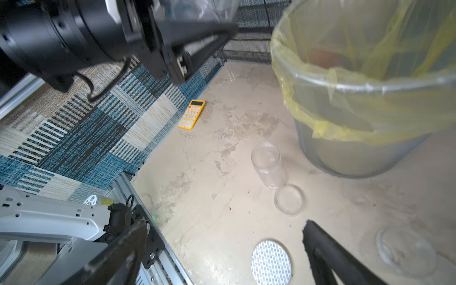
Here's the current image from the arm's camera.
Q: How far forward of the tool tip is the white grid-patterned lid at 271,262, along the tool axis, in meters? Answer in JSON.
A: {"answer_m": 0.136}
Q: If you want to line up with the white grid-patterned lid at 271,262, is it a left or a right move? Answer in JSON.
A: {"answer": "right"}
